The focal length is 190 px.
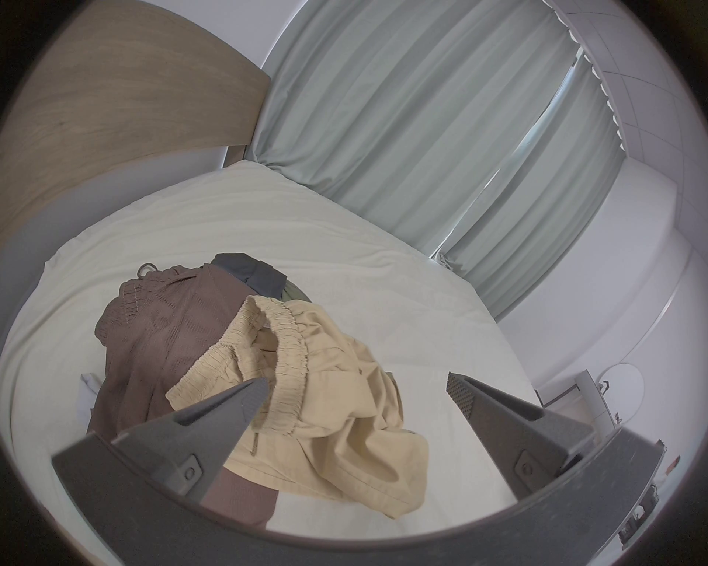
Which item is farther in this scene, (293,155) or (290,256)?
(293,155)

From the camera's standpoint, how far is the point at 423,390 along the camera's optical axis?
1.309 feet

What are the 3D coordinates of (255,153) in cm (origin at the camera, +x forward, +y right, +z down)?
(87.2, -55.1, -72.6)

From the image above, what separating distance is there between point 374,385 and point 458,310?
78.6 centimetres

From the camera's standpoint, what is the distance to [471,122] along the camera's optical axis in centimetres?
80.3

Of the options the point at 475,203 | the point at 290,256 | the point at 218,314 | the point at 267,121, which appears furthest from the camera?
the point at 475,203

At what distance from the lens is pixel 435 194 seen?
1.11 meters

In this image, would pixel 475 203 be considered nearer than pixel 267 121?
No

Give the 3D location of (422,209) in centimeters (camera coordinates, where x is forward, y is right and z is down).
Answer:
(118.6, 45.4, -49.1)

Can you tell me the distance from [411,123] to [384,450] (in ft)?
4.26

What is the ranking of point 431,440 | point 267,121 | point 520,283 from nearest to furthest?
point 431,440 < point 267,121 < point 520,283

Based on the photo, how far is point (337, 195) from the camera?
1.12 meters

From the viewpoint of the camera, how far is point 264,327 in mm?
268

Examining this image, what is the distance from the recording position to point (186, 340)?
6.56 inches

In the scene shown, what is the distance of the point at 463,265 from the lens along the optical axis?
1.47 m

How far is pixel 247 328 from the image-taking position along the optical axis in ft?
0.81

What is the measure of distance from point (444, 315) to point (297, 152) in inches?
44.37

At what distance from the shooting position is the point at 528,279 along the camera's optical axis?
5.024ft

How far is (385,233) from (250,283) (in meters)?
1.02

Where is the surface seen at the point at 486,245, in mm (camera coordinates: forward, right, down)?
(1331, 1068, -307)

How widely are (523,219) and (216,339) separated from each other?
6.344 ft

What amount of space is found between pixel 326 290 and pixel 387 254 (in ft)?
1.70

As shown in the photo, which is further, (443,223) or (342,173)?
(443,223)
